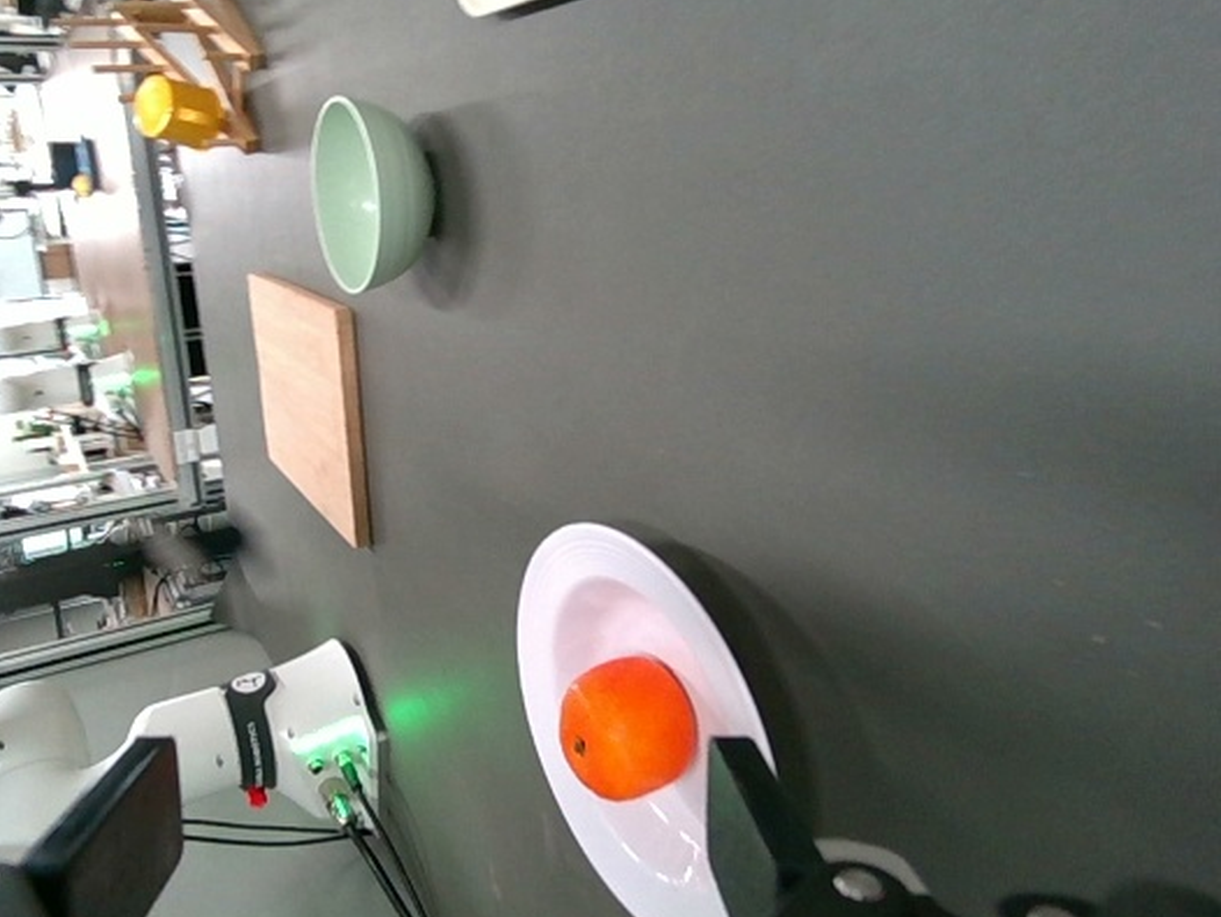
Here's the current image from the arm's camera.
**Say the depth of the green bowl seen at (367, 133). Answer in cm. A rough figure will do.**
I'd estimate 58 centimetres.

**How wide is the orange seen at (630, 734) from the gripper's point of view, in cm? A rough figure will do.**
Somewhere near 7 centimetres.

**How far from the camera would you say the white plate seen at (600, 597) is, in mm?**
The white plate seen at (600, 597) sits about 484 millimetres away.

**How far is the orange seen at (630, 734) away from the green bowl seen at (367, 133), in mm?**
It comes to 397 millimetres.

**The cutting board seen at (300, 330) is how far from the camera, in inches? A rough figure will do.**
It's 36 inches away.

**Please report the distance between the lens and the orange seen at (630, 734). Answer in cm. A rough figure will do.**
43 centimetres.

